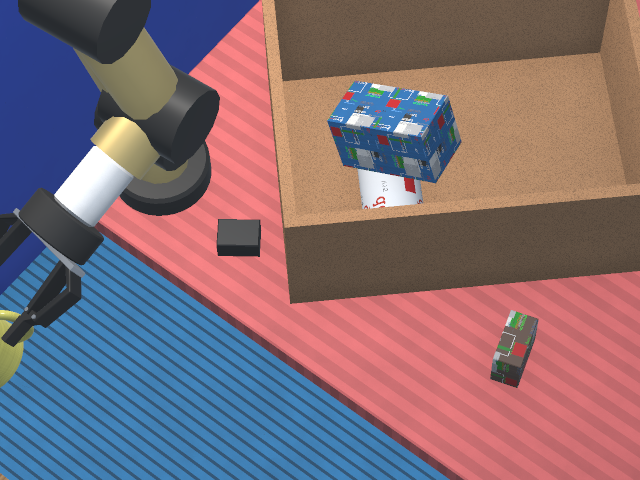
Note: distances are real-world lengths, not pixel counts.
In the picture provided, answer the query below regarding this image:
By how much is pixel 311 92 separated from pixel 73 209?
399 mm

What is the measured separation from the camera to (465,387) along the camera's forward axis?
6.683 feet

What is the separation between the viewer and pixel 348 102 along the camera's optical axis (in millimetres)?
2054

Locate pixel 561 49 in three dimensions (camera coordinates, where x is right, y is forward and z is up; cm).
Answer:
(27.9, 222.2, 22.0)

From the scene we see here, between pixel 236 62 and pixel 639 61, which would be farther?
pixel 236 62

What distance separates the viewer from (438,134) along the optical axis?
2018 mm

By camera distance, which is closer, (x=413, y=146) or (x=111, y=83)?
(x=111, y=83)

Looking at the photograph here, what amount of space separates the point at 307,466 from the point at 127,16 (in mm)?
1178

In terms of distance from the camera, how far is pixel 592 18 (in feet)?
7.13

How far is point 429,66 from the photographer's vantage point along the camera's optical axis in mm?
2227

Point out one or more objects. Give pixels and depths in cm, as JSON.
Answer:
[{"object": "block", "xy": [238, 237], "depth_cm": 210.0}]

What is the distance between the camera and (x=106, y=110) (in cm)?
193.4

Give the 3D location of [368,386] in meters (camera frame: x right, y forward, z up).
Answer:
(0.051, 2.040, -0.155)

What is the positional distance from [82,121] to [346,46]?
0.79 meters

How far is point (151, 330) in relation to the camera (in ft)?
9.61

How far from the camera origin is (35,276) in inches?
117.20

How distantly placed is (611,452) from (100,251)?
1.21 meters

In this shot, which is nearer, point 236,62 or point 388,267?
point 388,267
